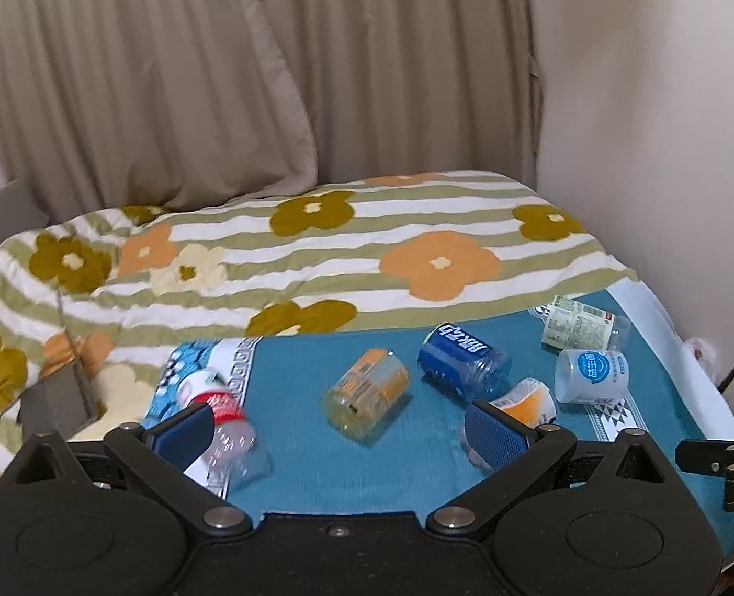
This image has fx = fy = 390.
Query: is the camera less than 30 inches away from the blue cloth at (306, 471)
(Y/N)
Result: Y
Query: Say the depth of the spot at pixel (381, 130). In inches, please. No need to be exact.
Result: 56 inches
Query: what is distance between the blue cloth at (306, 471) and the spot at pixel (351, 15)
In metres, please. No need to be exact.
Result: 1.38 metres
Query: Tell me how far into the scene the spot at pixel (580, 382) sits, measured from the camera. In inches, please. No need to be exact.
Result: 14 inches
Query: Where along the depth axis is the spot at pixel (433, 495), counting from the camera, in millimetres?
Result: 328 millimetres
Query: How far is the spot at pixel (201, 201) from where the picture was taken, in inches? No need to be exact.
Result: 57 inches
